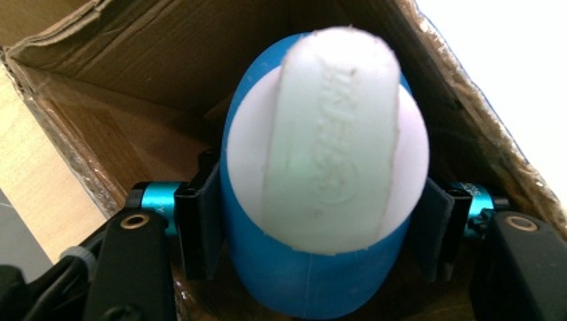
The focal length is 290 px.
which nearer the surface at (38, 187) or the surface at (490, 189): The surface at (490, 189)
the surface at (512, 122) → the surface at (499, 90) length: 2.7 cm
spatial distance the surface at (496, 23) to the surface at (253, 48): 19.8 cm
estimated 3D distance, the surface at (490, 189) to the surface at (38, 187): 34.9 cm
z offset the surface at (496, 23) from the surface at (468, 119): 15.1 cm
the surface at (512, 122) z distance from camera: 22.7 cm
